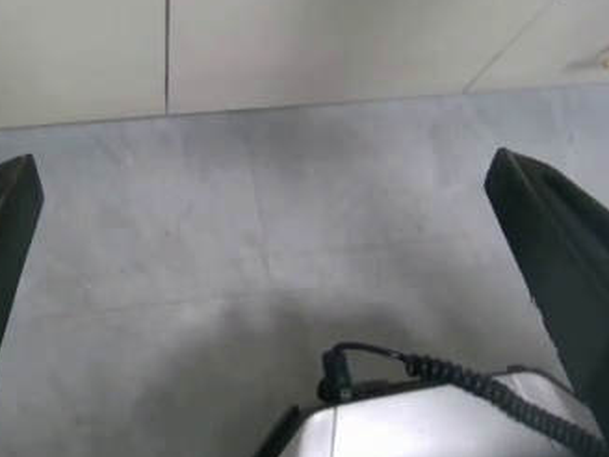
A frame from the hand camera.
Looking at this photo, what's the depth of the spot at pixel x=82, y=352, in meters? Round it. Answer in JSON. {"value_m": 0.76}
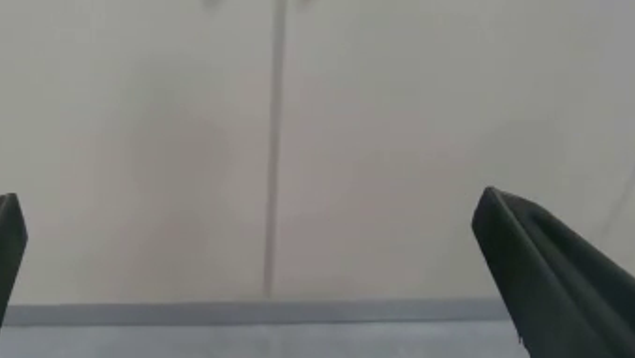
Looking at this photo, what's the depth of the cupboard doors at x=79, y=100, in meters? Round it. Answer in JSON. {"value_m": 0.59}
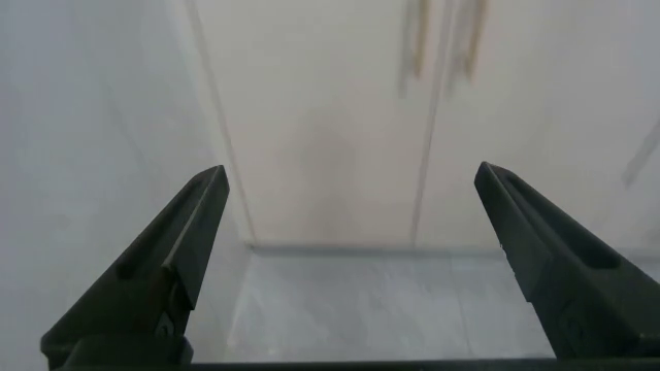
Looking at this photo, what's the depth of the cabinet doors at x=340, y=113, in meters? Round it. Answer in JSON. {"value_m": 0.62}
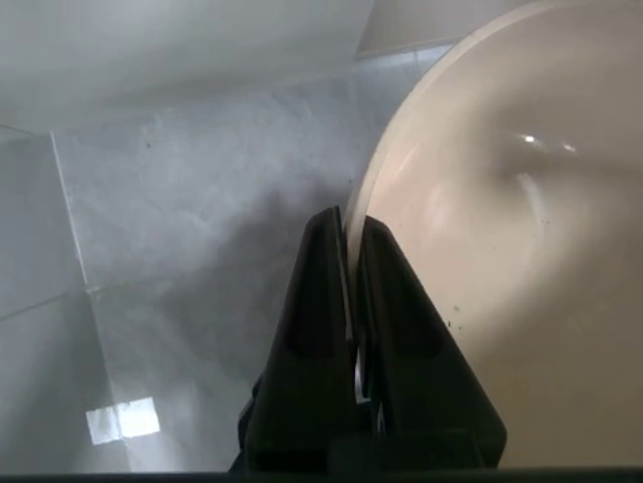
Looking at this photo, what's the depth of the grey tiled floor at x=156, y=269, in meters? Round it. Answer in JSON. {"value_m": 0.67}
